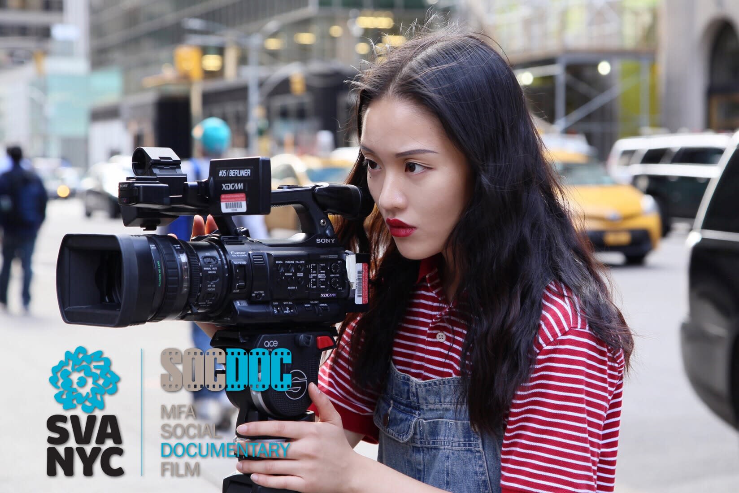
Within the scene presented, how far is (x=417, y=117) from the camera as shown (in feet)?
5.19

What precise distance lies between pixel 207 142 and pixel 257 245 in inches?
177

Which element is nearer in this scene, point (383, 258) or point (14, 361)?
point (383, 258)

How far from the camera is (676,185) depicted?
17.1 metres

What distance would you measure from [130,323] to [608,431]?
85 centimetres

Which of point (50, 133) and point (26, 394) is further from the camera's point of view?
point (50, 133)

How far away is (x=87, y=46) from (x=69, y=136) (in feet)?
27.0

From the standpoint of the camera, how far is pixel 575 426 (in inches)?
57.8

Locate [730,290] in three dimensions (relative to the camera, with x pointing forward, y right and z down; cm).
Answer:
(440, 173, 21)

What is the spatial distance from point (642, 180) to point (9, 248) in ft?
39.3

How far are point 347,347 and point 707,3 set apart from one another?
3067cm

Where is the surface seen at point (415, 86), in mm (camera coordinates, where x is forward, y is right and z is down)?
(1591, 79, -277)

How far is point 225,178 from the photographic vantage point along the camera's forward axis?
1.61 m

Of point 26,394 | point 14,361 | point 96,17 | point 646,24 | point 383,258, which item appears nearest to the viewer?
point 383,258

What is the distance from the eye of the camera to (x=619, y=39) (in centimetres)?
3186

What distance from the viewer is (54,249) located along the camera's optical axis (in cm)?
1811

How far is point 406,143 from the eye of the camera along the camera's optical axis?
5.18 ft

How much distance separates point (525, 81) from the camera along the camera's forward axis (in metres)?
29.3

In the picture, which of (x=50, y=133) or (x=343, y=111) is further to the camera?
(x=50, y=133)

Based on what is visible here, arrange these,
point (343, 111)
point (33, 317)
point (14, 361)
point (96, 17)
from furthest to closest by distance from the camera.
point (96, 17) → point (343, 111) → point (33, 317) → point (14, 361)

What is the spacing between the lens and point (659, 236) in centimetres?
1374

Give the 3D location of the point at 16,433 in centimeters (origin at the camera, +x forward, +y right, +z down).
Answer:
(518, -199, 105)

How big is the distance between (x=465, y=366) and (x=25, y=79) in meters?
83.4
